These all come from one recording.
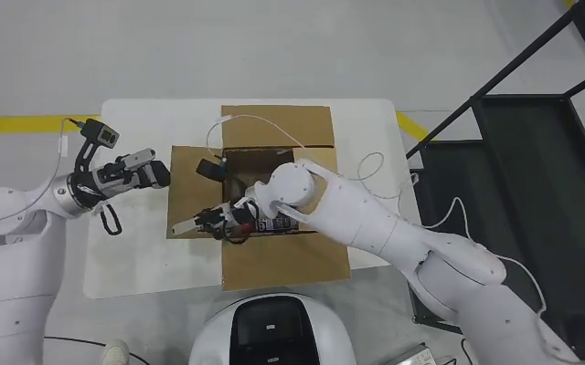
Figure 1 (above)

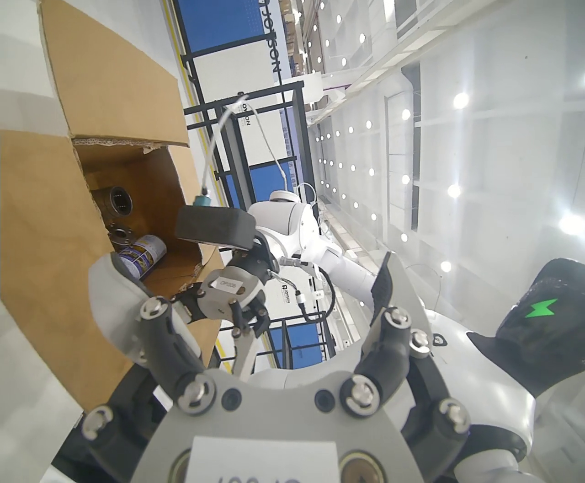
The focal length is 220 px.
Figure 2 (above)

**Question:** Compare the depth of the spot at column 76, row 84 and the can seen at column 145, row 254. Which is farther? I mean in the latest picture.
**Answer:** the can seen at column 145, row 254

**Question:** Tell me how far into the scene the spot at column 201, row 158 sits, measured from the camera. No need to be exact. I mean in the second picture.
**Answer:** 2.8 meters

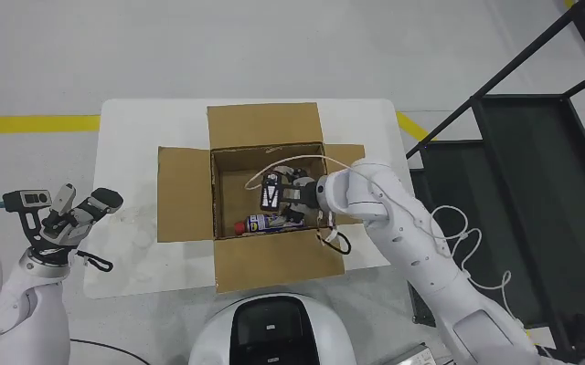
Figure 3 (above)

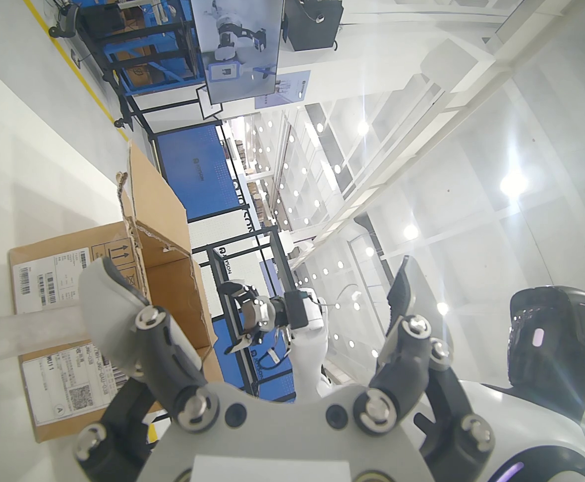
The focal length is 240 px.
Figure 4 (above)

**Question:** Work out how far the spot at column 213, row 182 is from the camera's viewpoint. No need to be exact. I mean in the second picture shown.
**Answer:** 3.1 meters

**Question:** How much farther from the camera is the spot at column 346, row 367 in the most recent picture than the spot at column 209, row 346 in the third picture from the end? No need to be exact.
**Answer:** 5.9 meters

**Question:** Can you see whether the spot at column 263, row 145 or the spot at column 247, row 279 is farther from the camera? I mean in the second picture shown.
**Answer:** the spot at column 263, row 145

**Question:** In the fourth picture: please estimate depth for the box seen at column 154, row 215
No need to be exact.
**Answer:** 0.4 meters

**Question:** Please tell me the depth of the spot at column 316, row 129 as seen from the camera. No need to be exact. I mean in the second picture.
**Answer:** 6.8 meters

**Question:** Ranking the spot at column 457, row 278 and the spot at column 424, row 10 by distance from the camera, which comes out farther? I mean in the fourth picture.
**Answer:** the spot at column 457, row 278

